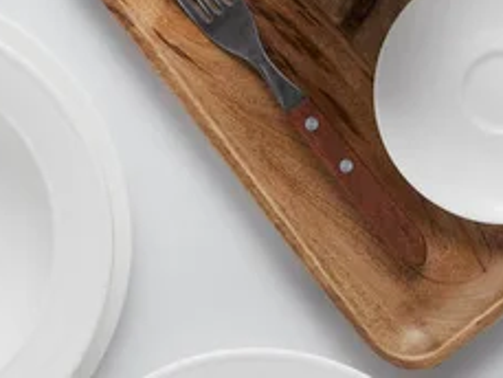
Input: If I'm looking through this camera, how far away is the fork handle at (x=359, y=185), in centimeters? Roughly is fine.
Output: about 111 centimeters
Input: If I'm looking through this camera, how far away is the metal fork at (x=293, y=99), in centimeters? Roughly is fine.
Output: about 110 centimeters
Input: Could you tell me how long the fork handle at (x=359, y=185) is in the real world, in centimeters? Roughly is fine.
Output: about 10 centimeters
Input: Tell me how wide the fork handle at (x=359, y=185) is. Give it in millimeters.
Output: about 17 millimeters
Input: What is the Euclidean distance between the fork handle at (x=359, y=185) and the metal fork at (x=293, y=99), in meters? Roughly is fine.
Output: about 0.05 meters
